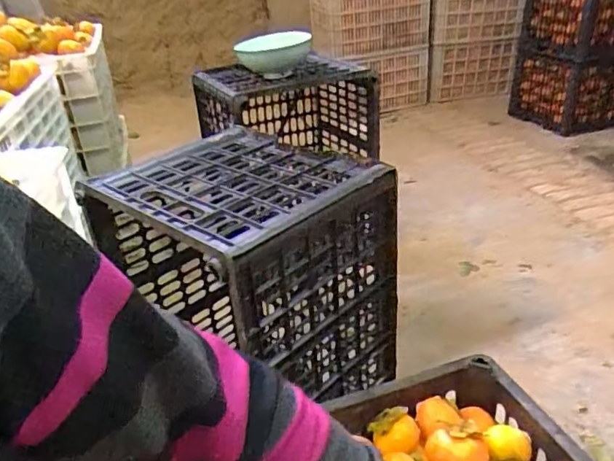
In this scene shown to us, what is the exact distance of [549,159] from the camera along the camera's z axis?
5.991ft

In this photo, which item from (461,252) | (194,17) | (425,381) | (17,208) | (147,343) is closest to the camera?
(17,208)

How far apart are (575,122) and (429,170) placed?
2.340 ft

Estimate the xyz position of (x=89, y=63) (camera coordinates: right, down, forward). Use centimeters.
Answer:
(-46.5, -35.7, 115.4)

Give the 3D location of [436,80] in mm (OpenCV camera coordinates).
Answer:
(593, -685, 2465)

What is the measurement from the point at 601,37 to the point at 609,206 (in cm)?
73.0

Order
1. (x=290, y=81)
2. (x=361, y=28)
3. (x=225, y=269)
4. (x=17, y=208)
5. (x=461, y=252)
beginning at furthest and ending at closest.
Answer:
(x=361, y=28), (x=461, y=252), (x=290, y=81), (x=225, y=269), (x=17, y=208)

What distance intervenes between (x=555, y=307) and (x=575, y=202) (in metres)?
0.519

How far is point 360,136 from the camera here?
1.367 metres

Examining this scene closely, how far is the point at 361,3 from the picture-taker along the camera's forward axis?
2250mm

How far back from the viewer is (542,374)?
1.032 meters

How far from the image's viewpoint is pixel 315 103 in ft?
4.497

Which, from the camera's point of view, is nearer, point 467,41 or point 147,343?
point 147,343

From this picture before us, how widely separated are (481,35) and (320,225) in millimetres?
2172

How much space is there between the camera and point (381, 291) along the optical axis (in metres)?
0.813

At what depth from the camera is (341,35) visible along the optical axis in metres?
2.350

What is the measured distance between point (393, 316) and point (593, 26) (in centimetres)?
154.1

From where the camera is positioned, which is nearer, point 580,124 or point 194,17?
point 580,124

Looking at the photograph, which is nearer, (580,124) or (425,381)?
(425,381)

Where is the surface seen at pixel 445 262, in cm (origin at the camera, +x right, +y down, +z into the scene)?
(35.1, 8.0, 136.6)

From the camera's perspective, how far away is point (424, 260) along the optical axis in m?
1.381

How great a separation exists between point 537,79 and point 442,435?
1.890 meters

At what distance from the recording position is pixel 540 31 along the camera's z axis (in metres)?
2.069
